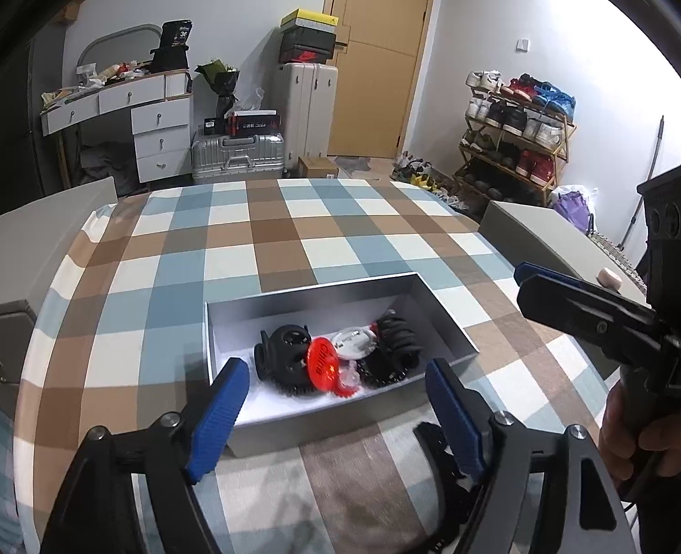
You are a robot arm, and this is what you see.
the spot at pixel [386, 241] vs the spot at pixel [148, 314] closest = the spot at pixel [148, 314]
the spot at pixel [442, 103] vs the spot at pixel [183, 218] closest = the spot at pixel [183, 218]
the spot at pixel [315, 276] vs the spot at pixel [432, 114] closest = the spot at pixel [315, 276]
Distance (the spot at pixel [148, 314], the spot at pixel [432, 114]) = 246.4 centimeters
